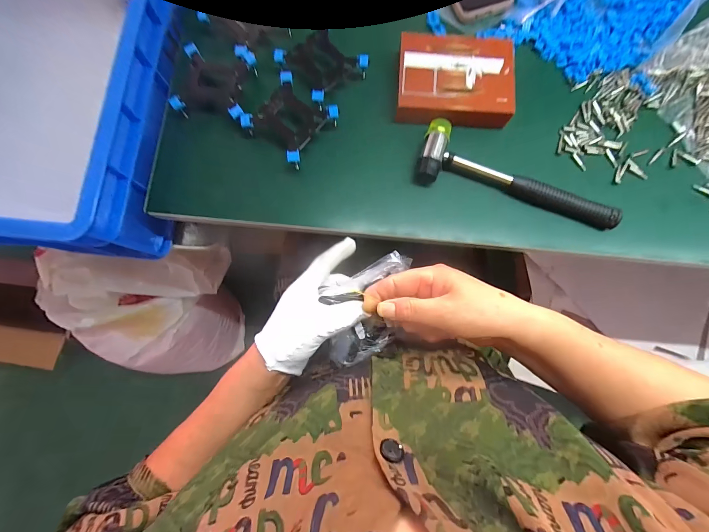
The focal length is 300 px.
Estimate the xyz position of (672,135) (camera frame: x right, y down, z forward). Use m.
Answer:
(0.402, -0.165, 0.381)

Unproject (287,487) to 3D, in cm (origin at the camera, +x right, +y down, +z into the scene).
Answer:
(-4.3, 14.3, 19.4)

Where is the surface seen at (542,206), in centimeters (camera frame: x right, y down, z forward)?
(22.5, -7.1, 36.1)

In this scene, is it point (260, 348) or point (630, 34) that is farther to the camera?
point (630, 34)

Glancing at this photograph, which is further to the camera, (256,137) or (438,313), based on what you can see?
(256,137)

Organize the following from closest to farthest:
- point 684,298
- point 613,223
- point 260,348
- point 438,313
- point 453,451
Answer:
1. point 453,451
2. point 438,313
3. point 260,348
4. point 613,223
5. point 684,298

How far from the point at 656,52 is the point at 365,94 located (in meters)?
0.385

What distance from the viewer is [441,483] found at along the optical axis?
18.6cm

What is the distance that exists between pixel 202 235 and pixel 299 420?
0.342 metres

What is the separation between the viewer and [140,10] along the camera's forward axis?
35.3 centimetres

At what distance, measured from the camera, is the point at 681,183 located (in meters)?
0.376

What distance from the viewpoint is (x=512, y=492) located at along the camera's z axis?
0.165 meters

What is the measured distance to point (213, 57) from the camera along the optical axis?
1.253 ft

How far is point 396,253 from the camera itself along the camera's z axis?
303mm

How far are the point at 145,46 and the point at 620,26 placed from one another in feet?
1.985

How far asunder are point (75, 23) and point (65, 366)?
1024 mm

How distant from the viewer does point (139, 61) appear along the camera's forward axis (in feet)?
1.177

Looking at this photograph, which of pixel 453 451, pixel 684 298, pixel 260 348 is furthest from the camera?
pixel 684 298

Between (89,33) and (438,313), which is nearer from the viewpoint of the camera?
(438,313)

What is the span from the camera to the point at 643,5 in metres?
0.401

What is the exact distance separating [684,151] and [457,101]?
0.973 feet

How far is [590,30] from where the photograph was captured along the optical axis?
15.77 inches

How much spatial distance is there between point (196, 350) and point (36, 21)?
0.886m
